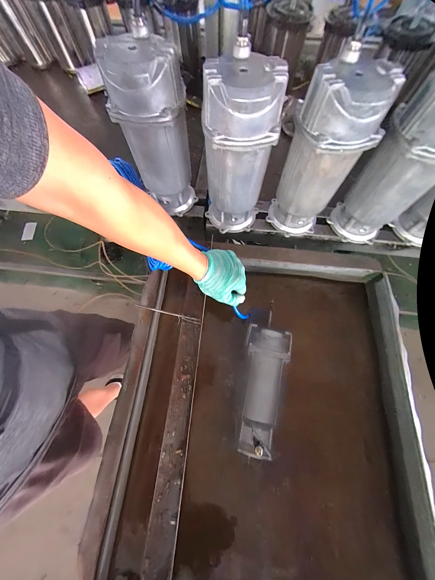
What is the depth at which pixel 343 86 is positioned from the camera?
0.290 metres

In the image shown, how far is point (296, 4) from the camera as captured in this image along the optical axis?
0.601 metres

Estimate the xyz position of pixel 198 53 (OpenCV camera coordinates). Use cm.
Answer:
(-7.4, -94.3, 82.6)

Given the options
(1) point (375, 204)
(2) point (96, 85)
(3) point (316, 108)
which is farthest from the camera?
(2) point (96, 85)

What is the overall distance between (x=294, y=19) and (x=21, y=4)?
94.3 centimetres

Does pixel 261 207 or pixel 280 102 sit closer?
pixel 280 102

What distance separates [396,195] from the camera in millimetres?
406

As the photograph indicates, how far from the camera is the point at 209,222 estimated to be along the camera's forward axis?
566mm

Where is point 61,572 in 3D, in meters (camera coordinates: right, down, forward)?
(-0.672, 1.221, 0.896)

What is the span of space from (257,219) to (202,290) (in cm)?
27.5

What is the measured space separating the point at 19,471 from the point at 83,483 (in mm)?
1156

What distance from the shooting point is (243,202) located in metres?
0.457

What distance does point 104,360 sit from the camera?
0.624m

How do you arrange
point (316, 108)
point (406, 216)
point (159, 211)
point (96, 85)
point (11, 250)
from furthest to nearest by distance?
point (11, 250) → point (96, 85) → point (406, 216) → point (316, 108) → point (159, 211)

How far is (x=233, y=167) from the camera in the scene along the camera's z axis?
38.0 centimetres

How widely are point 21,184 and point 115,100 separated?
0.289m

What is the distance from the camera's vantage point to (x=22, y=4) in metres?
0.722

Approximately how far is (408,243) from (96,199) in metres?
0.706

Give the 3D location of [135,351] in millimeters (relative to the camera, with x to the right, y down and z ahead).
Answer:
(-179, 135, 452)

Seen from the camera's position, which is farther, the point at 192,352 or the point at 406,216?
the point at 406,216

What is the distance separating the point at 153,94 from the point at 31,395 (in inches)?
19.92

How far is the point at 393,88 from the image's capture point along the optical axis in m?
0.293

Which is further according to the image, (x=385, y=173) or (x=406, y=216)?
(x=406, y=216)
